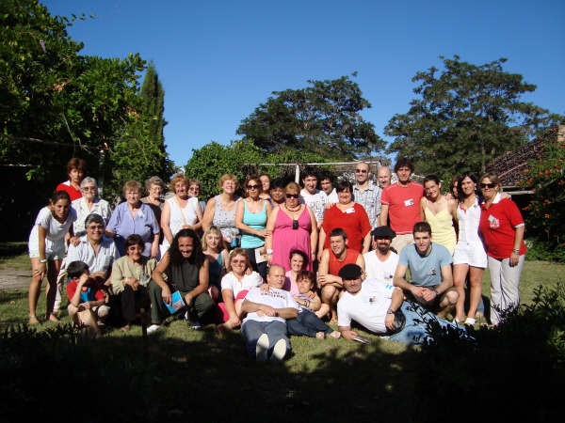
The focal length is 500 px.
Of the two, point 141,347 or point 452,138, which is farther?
point 452,138

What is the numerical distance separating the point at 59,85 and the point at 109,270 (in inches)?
127

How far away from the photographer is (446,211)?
6.68 metres

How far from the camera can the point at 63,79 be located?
7664mm

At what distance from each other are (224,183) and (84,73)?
2.80m

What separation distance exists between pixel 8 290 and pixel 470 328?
26.1ft

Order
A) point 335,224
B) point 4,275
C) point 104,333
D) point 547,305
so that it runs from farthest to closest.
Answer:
1. point 4,275
2. point 335,224
3. point 104,333
4. point 547,305

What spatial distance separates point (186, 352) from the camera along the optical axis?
16.2 feet

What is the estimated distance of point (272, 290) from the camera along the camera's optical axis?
232 inches

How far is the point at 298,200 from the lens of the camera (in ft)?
22.4

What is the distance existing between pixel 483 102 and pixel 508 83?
7.78ft

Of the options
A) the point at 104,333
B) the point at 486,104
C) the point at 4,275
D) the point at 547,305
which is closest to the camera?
the point at 547,305

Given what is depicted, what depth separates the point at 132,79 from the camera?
7.90 m

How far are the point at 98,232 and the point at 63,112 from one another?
2505 mm

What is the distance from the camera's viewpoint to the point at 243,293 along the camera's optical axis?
20.0 ft

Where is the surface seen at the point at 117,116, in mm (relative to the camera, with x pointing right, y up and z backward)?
(-2637, 1525, -8055)

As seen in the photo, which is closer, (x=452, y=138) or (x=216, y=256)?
(x=216, y=256)

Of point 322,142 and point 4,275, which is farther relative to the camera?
point 322,142

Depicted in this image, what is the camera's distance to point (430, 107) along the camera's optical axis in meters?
41.1

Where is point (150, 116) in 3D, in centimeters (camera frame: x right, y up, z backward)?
(-214, 155, -816)

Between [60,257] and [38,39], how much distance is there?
11.4 ft

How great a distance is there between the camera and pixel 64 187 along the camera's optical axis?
6.77 metres

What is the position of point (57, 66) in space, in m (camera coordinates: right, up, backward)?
(-3.46, 2.24, -7.79)
